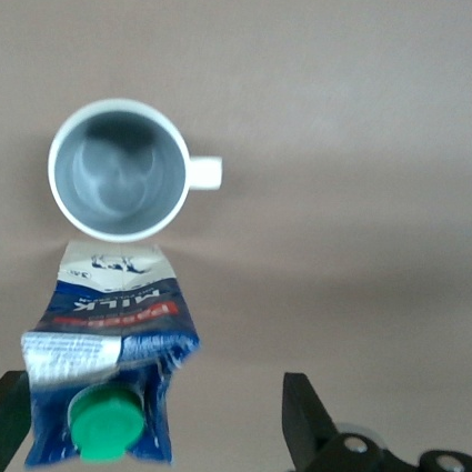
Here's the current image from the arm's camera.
In an upside-down mirrored copy of this picture, flipped only top to bottom, which half holds the green cap at (107, 422): right or left? -> Left.
Subtracting the camera distance of the green cap at (107, 422) from that of the white cup, is the result negative or positive? -> Positive.
Cutting the print down the middle and keeping only the right piece, would you still have most of the white cup? -> No.
If this photo were mirrored side-to-side, on which side of centre would the green cap at (107, 422) be: left or right? -> Right.
If this photo were converted to a disparity image with closer points shown lighter, which would be lighter, the green cap at (107, 422) or the white cup? -> The green cap.
